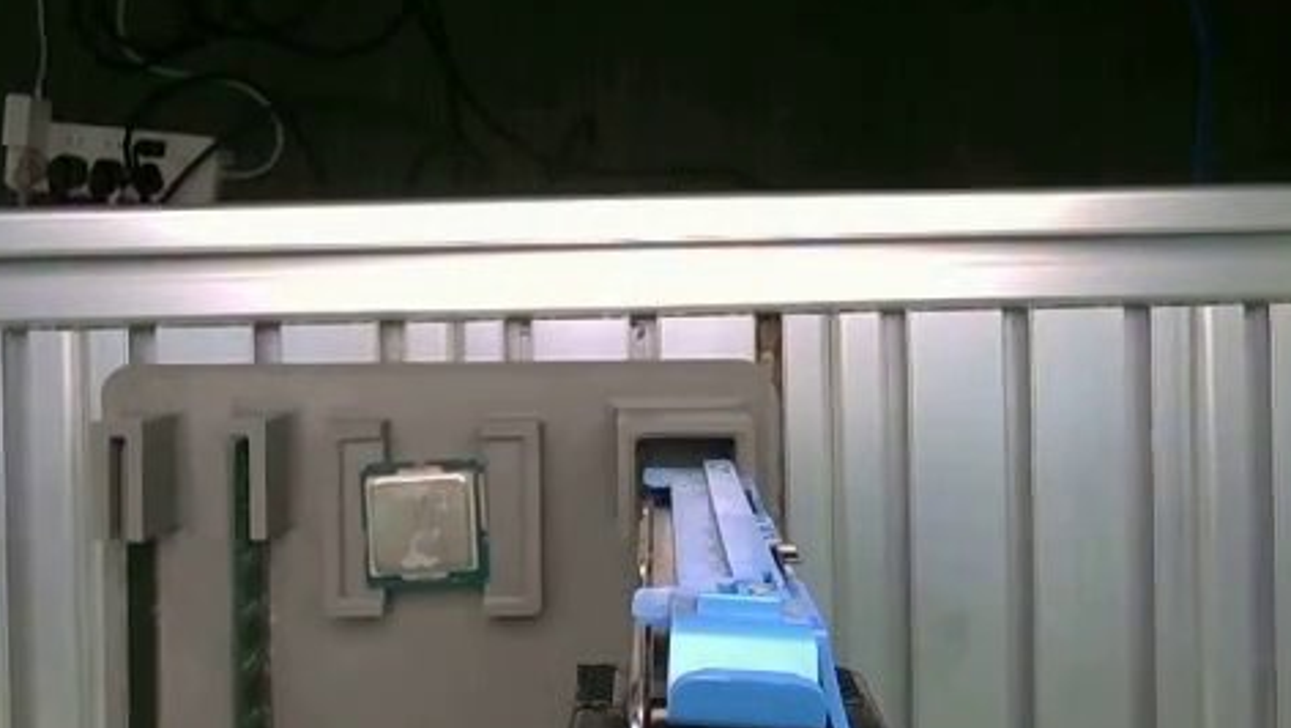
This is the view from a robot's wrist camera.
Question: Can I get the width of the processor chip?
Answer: Around 34 mm across.

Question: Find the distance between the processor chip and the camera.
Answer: The processor chip sits about 322 mm away.

